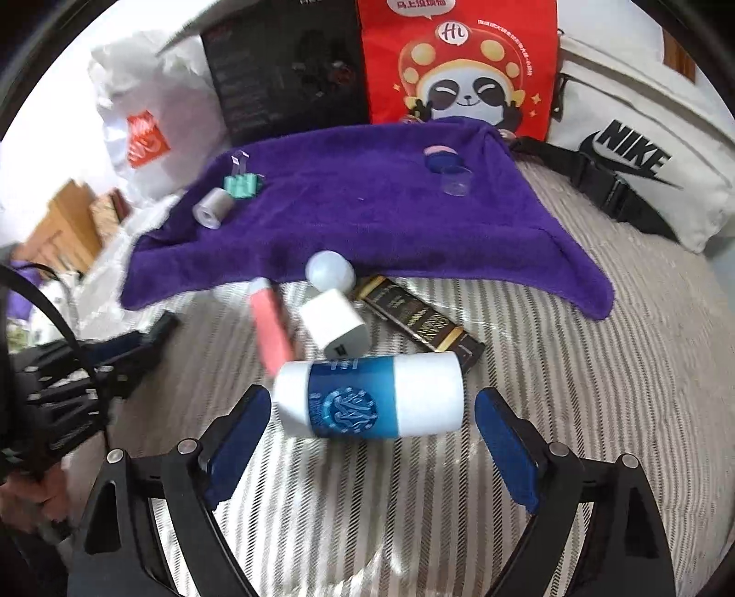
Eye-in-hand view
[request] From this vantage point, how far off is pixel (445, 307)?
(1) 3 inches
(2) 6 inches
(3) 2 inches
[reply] (2)
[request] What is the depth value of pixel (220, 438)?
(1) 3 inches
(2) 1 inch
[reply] (1)
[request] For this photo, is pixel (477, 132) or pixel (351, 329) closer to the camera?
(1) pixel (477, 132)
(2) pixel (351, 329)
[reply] (2)
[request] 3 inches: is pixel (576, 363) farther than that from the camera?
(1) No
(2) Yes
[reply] (2)
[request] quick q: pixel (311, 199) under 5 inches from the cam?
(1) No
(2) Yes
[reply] (1)
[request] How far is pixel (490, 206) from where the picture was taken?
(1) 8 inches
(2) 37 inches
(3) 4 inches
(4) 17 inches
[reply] (1)
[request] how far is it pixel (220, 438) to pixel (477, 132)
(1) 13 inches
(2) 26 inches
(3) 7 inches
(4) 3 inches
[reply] (1)
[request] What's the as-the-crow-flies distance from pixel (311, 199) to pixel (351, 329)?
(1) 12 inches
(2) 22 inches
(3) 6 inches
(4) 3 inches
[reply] (3)
